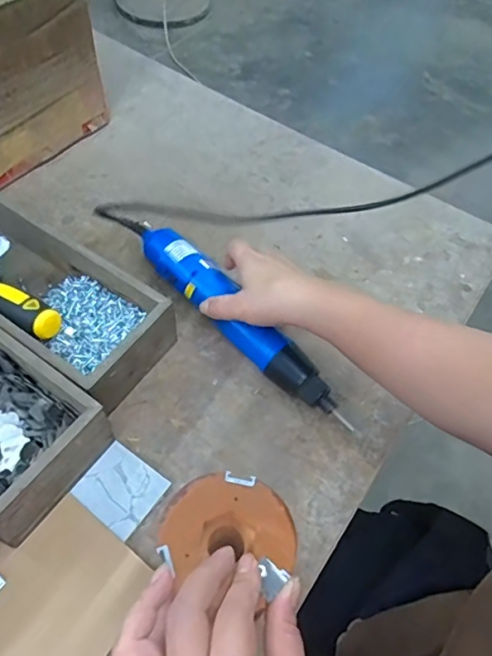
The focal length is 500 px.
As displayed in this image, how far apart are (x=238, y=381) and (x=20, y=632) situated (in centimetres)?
24.1

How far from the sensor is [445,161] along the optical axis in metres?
1.705

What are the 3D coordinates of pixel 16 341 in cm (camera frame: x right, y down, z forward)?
(-17.2, 1.0, 37.7)

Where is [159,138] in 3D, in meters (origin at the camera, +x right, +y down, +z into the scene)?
(-0.107, -0.234, 0.623)

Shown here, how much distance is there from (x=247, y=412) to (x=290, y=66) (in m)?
1.740

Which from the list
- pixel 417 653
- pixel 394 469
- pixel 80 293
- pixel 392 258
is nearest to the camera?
pixel 417 653

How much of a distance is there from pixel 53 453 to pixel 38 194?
0.343 metres

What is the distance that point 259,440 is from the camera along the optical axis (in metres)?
0.421

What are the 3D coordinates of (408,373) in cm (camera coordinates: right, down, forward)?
(11.3, 3.1, 34.9)

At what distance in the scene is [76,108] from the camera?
58.0 centimetres

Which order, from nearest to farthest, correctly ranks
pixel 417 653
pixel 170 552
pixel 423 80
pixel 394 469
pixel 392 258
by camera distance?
pixel 170 552, pixel 417 653, pixel 392 258, pixel 394 469, pixel 423 80

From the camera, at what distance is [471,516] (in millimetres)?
939

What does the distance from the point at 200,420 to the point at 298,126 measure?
147.0 cm

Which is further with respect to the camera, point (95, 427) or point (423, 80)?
point (423, 80)

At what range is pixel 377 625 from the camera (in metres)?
0.367

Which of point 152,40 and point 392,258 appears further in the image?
point 152,40

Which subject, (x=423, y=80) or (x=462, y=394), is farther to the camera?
(x=423, y=80)

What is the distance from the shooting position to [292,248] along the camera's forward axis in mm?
542

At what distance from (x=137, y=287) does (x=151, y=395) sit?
94 millimetres

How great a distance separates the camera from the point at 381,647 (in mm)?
342

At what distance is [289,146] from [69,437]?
44.7 cm

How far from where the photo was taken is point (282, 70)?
182.7cm

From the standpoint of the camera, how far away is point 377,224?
0.563 meters
